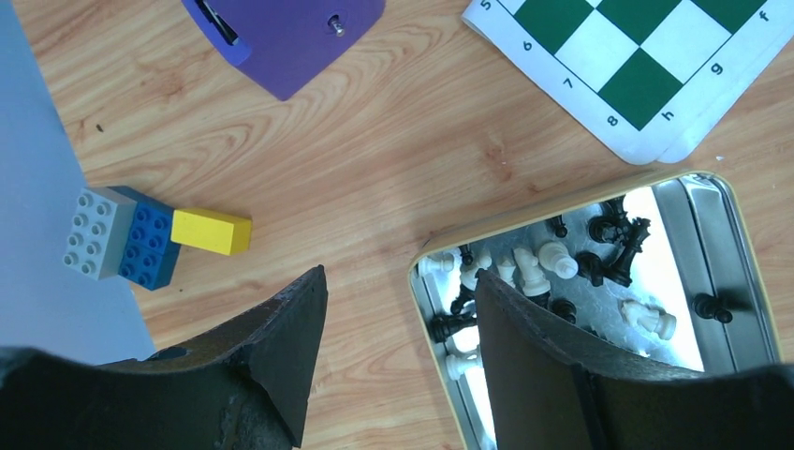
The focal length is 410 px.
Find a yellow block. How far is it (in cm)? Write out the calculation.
Position in the image: (208, 230)
Opposite edges: (172, 223), (249, 239)
Apparent size = sqrt((249 - 172)^2 + (239 - 223)^2) = 79 px
Physical size ≈ 5.6 cm
Depth = focal length * physical size / apparent size = 410 * 5.6 / 79 = 29.1 cm
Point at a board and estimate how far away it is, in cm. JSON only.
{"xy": [646, 66], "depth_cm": 25.6}
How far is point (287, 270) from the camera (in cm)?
31.7
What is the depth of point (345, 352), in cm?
31.8
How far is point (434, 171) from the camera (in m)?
0.288
